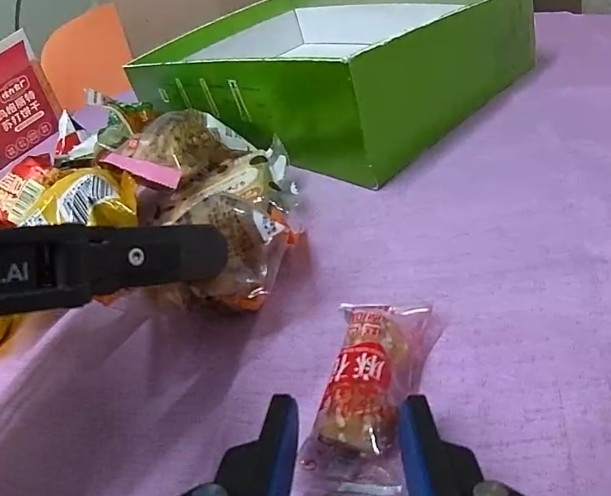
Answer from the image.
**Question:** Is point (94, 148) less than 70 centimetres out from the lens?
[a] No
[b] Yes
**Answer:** [b] Yes

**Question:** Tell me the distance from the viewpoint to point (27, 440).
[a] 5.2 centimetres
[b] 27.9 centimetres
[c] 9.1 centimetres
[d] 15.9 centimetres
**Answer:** [d] 15.9 centimetres

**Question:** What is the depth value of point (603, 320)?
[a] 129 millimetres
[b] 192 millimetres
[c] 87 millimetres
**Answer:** [a] 129 millimetres

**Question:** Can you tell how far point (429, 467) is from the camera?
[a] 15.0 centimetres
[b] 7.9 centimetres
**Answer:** [b] 7.9 centimetres

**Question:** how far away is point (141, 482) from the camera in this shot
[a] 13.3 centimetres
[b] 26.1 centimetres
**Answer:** [a] 13.3 centimetres

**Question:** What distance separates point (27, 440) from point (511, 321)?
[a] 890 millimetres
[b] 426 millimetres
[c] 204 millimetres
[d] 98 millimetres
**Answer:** [c] 204 millimetres

